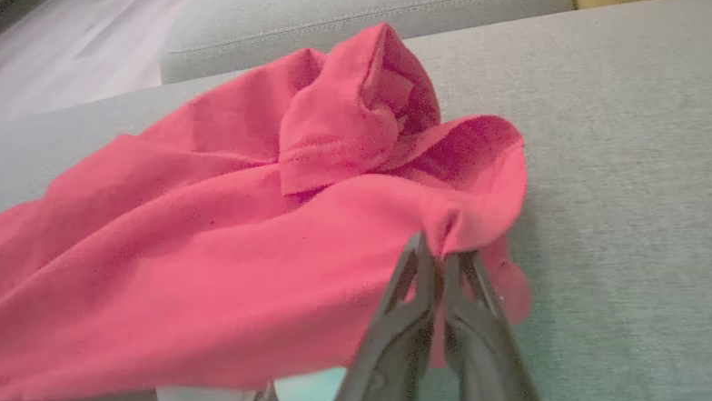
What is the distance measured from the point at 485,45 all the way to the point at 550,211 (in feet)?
0.603

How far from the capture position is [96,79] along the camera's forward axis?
1.622 m

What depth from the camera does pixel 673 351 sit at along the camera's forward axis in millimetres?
148

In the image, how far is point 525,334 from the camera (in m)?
0.170

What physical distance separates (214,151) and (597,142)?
0.193 metres

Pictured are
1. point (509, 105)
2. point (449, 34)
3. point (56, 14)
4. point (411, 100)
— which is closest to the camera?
point (411, 100)

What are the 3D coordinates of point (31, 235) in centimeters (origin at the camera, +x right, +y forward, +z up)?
(-13.7, 21.3, -1.5)

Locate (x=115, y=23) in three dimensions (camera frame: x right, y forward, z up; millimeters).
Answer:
(-969, 2005, 723)

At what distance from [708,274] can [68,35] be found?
2430mm

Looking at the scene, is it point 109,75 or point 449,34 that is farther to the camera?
point 109,75

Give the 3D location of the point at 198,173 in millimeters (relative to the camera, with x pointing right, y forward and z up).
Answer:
(-68, 211, 12)

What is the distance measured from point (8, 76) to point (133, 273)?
2.160 metres

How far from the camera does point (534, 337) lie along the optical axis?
0.553ft

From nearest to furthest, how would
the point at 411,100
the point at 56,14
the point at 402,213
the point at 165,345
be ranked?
the point at 402,213
the point at 165,345
the point at 411,100
the point at 56,14

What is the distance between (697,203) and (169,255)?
22.8 centimetres

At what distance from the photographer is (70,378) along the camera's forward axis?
0.180 metres

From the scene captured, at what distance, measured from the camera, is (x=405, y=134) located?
0.195 meters

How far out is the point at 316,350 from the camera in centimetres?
13.7

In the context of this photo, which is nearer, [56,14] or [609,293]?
[609,293]

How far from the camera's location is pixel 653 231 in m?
0.180

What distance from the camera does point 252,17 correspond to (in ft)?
1.986

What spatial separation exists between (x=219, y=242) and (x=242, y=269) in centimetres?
1.8

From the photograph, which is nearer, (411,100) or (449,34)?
(411,100)
